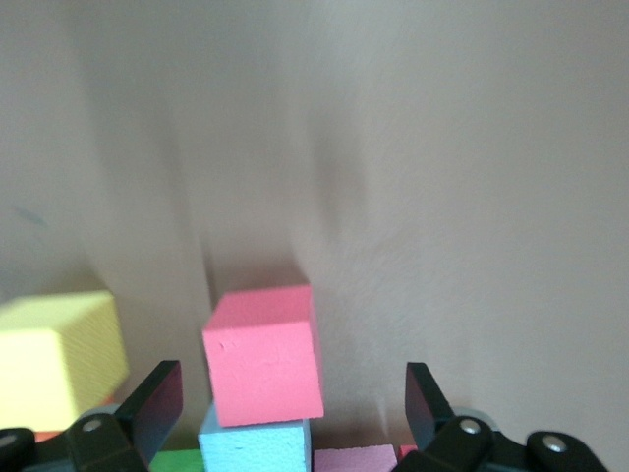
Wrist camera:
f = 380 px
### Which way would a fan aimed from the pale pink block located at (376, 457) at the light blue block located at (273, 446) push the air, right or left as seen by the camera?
left

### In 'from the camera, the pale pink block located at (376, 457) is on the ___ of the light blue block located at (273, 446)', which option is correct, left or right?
right

